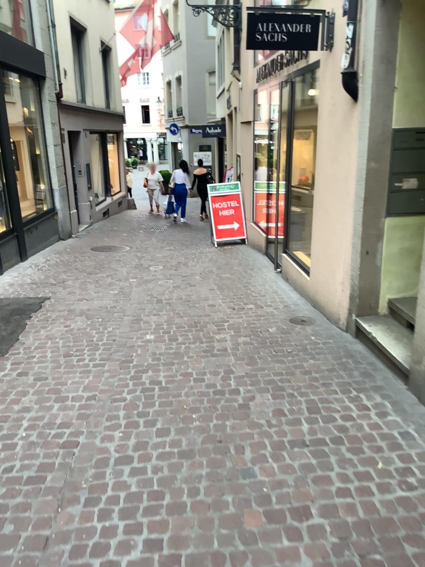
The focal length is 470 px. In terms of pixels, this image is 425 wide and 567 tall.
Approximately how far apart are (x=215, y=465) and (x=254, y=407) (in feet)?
2.06

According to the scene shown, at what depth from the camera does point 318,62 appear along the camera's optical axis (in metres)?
4.28

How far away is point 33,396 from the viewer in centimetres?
321

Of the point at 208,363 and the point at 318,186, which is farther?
the point at 318,186

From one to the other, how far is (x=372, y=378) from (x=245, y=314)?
1731 millimetres

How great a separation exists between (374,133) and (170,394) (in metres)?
2.46

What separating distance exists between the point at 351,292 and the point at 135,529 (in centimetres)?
265

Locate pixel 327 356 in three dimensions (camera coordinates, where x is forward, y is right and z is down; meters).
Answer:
(3.72, 0.92, 0.63)

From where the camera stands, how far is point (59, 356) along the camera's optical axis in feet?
12.8

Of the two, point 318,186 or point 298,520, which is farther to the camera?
point 318,186

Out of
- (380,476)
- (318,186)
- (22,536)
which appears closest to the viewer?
(22,536)

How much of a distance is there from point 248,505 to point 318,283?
2.98 metres

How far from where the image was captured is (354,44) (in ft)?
11.8

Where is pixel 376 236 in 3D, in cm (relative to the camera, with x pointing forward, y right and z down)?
(382, 134, -33)

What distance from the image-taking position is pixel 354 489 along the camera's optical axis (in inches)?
87.3

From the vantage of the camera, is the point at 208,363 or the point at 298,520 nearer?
the point at 298,520

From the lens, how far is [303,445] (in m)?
2.57

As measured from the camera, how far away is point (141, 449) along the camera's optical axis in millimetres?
2588

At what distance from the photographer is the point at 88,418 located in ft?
9.58

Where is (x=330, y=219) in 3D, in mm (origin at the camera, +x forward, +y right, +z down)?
(4484, 1130, -554)

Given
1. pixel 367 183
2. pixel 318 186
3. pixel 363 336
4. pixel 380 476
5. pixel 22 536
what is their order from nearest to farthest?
pixel 22 536 < pixel 380 476 < pixel 367 183 < pixel 363 336 < pixel 318 186

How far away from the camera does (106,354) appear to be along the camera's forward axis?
393 centimetres

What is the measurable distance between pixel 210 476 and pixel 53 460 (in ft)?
2.82
